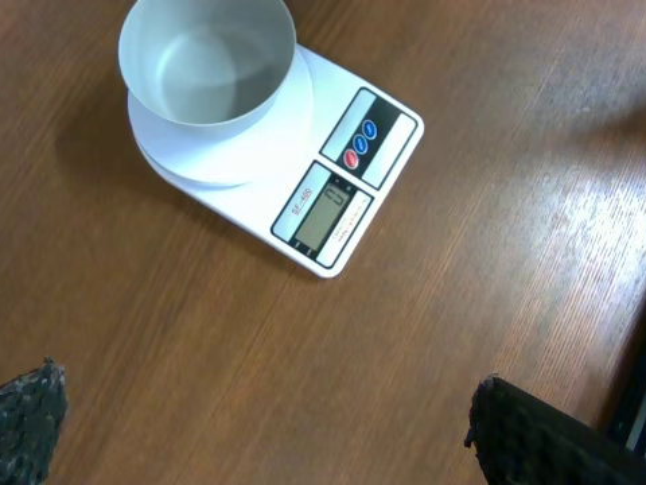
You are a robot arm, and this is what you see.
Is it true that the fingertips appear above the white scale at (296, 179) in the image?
no

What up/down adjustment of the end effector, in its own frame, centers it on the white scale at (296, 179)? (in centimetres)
down 3.3

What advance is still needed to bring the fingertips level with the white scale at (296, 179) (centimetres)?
25.4

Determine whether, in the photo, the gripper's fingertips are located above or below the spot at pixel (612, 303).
below

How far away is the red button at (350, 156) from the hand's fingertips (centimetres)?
27.5

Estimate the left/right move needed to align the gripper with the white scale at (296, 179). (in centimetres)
right 1.7

